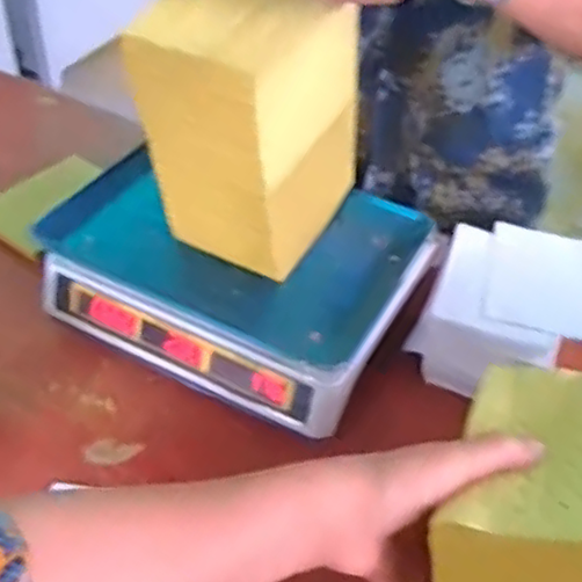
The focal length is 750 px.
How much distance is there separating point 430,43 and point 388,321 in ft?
1.224

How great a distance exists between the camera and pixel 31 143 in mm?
1031

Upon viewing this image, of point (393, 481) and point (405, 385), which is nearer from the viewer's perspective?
point (393, 481)

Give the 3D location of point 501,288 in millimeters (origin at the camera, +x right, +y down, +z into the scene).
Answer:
(205, -2, 718)

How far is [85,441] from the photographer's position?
2.170 ft

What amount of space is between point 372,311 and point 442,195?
0.380 meters

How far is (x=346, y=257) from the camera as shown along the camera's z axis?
27.71 inches

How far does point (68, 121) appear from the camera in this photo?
1050 millimetres

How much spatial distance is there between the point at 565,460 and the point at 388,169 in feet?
2.050

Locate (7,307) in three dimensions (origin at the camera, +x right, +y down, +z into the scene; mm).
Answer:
(-335, 21, 890)

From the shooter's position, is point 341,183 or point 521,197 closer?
point 341,183

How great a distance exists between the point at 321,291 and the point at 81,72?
215.2 centimetres

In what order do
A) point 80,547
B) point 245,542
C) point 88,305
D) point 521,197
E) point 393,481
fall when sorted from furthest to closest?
point 521,197, point 88,305, point 393,481, point 245,542, point 80,547

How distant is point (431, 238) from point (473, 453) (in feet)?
1.155

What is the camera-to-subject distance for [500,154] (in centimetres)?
92.9

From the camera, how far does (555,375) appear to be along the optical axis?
18.58 inches

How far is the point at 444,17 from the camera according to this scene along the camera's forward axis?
0.851 m

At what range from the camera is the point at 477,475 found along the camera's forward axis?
1.302 ft

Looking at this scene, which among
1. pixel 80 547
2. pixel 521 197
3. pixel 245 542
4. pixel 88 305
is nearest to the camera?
pixel 80 547

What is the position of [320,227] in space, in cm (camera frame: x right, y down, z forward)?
(3.0, -6.1, 72.9)

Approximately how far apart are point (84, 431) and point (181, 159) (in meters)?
0.256

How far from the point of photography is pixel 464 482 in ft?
1.295

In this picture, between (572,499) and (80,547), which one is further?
(572,499)
